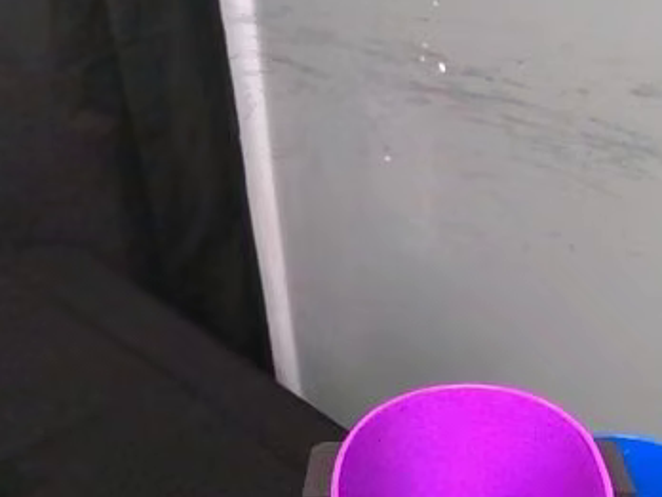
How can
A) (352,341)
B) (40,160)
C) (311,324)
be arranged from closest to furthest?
1. (40,160)
2. (352,341)
3. (311,324)

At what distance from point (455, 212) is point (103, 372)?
36.3cm

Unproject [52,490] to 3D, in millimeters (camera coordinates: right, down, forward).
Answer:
(-175, 153, 498)

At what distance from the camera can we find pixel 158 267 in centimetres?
93.8

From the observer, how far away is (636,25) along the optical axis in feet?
1.74

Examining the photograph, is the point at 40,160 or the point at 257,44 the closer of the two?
the point at 40,160

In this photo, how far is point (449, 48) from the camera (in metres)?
0.69

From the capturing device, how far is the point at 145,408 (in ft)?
1.85

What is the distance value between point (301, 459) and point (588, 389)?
0.32 metres

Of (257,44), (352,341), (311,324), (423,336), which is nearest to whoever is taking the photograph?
(423,336)

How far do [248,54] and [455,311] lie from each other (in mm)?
415

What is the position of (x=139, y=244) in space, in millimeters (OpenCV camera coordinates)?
(-222, -5, 908)

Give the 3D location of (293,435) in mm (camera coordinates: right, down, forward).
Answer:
(-24, 128, 524)

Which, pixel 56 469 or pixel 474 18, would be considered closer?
pixel 56 469

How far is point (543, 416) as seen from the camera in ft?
0.51

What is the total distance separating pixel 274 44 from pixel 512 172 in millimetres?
382

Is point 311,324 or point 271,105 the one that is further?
point 311,324

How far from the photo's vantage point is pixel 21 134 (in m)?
0.79

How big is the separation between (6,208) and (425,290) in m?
0.45

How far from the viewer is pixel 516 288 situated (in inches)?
28.40

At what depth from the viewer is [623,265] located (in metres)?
0.61

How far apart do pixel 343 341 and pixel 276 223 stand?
7.38 inches

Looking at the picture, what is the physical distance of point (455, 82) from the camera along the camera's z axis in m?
0.70
